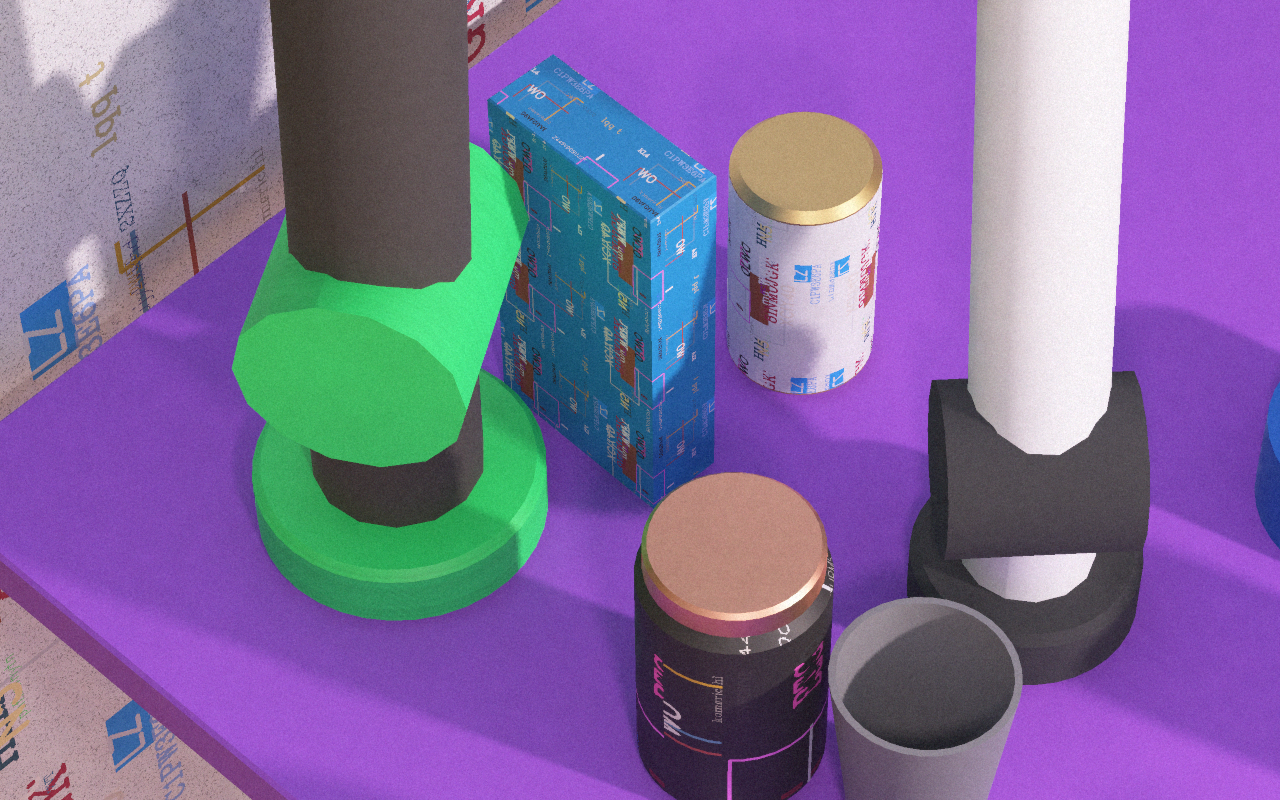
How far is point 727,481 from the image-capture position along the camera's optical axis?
4.888ft

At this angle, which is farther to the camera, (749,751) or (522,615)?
(522,615)

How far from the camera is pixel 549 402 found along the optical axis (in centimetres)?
167.3

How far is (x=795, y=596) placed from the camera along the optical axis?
1455mm

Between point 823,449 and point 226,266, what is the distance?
29.4 cm

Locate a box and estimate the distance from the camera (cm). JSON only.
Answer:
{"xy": [609, 280], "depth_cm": 156.5}

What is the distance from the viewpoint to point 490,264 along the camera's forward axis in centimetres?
152.9

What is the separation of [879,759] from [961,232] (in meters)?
0.368

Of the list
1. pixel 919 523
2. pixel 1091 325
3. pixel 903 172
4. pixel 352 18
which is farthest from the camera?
pixel 903 172

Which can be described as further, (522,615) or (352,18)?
(522,615)

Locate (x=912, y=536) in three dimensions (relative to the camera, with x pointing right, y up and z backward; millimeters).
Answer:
(116, -58, -1606)

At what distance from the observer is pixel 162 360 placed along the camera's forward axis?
1713mm

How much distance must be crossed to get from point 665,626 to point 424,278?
167mm

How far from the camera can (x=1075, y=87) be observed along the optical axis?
142.9 centimetres

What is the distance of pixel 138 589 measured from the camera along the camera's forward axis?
5.352 ft

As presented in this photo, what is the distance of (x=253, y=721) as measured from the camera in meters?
1.587

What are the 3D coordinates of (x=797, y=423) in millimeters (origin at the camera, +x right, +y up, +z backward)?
(70, -10, -1686)

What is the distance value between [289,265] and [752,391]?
0.905 ft

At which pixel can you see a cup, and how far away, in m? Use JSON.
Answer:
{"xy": [922, 701], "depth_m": 1.538}
